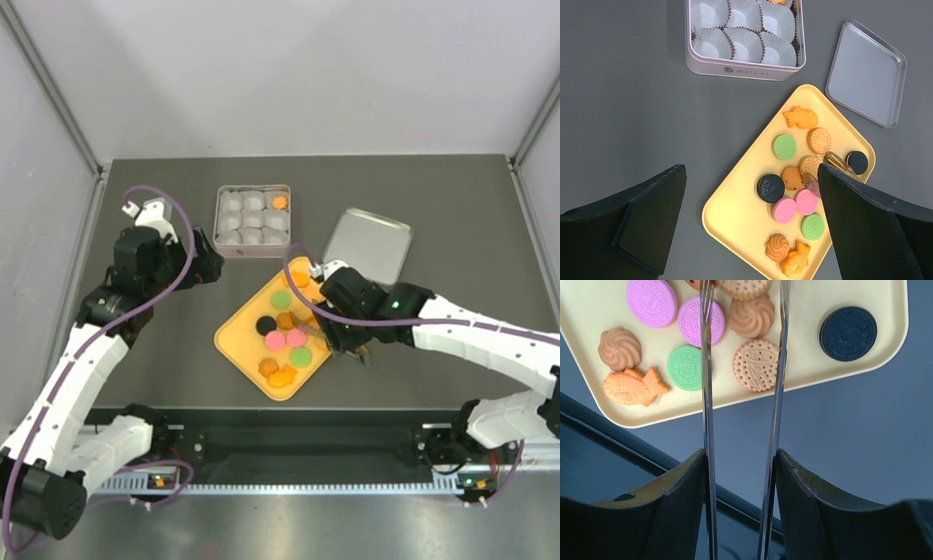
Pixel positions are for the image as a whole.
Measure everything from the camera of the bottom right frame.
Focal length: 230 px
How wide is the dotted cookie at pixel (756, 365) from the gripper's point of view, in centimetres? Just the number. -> 4.2
